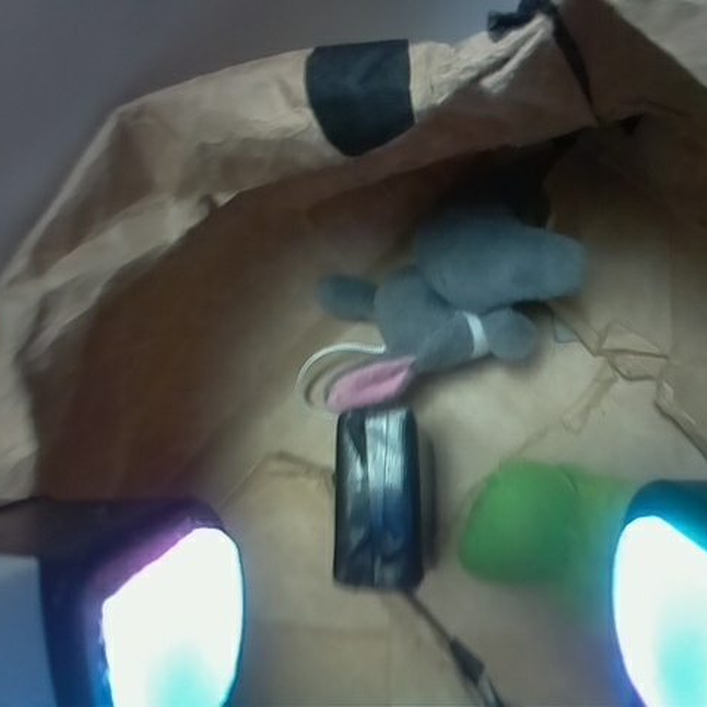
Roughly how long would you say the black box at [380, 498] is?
About 4.7 centimetres

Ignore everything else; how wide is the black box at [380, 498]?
About 2.3 centimetres

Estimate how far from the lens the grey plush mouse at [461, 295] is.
About 13.7 centimetres

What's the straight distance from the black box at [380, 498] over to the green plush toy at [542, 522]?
About 4.5 centimetres

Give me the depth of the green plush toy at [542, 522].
About 13.1 centimetres

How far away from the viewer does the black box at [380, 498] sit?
About 12.7 centimetres

